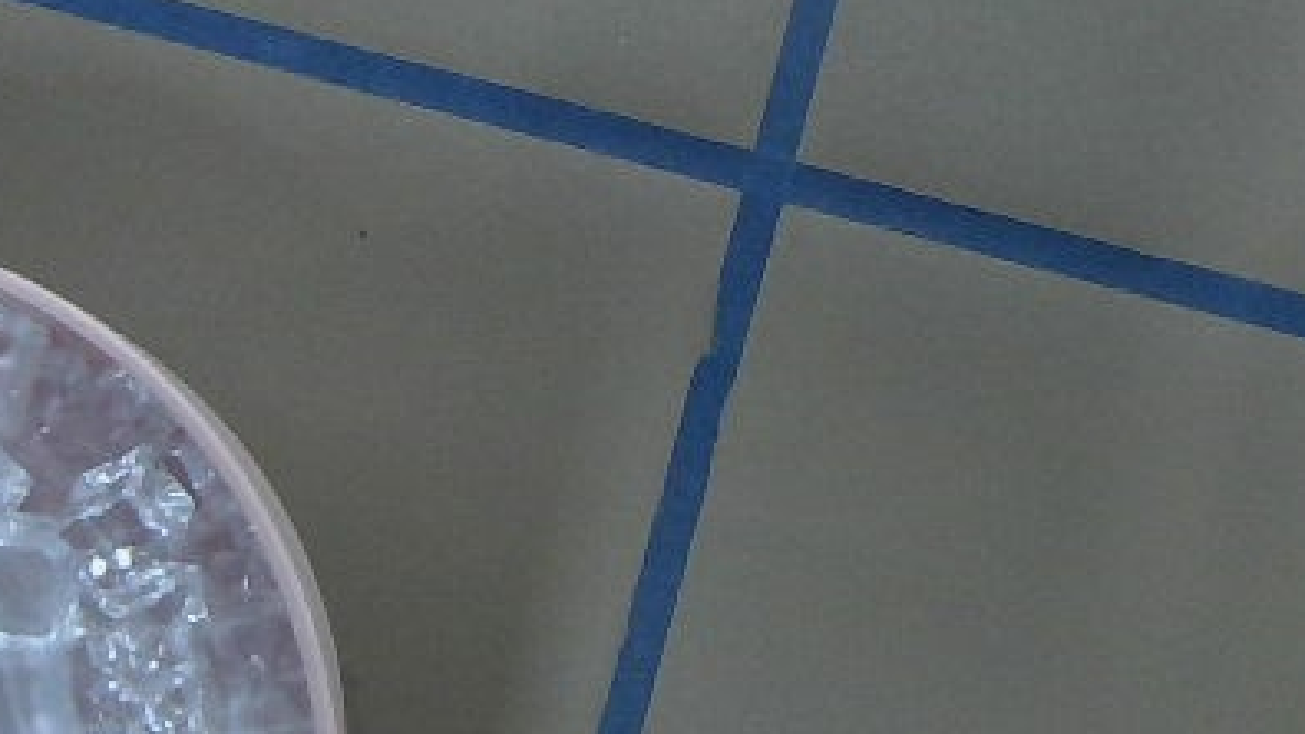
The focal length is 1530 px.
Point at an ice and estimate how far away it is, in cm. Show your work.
Location: (8, 576)
Edge pixels: (3, 520), (3, 643)
Span in pixels = 643 - 520 = 123 px
Real span ~ 2.4 cm
Depth = focal length * real span / span in pixels = 1530 * 2.4 / 123 = 29.9 cm
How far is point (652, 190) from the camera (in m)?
0.363
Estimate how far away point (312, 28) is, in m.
0.368
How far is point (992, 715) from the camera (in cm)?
35.2
